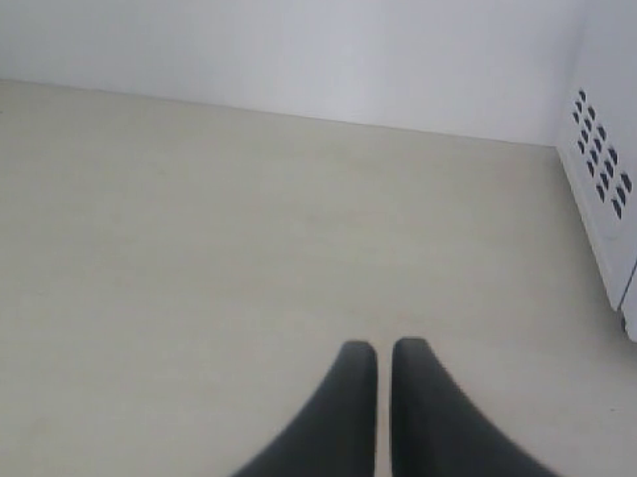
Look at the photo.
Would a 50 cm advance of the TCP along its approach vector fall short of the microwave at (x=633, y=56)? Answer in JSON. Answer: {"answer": false}
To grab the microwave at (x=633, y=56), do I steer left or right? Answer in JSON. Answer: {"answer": "right"}
